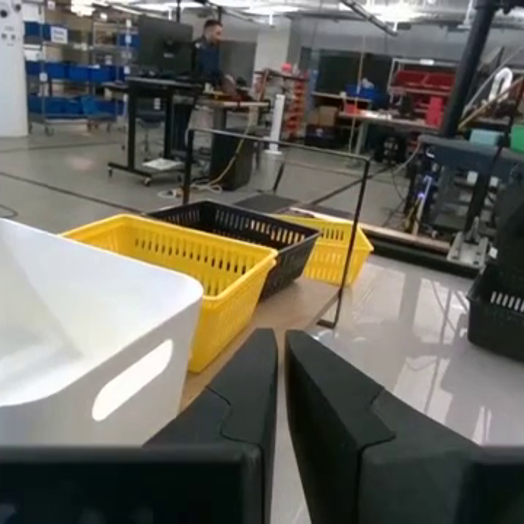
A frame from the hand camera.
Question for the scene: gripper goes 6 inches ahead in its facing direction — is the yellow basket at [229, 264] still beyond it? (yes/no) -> Yes
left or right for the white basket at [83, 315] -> That's left.
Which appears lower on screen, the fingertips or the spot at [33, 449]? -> The spot at [33, 449] is lower in the image.
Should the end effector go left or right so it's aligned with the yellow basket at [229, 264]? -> Left, as far as I can tell.
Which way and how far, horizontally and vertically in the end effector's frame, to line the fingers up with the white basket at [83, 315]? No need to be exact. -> The in-plane displacement from the gripper axis to the white basket at [83, 315] amounts to 5 inches left and 4 inches down.
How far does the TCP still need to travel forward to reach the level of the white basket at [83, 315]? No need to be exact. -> Close to 8 inches.
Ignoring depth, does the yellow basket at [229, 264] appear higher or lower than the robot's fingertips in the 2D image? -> In the 2D image, the yellow basket at [229, 264] appears higher than the robot's fingertips.
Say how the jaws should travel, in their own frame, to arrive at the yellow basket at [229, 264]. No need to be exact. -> Go 1 inch left, 4 inches down and 14 inches forward.
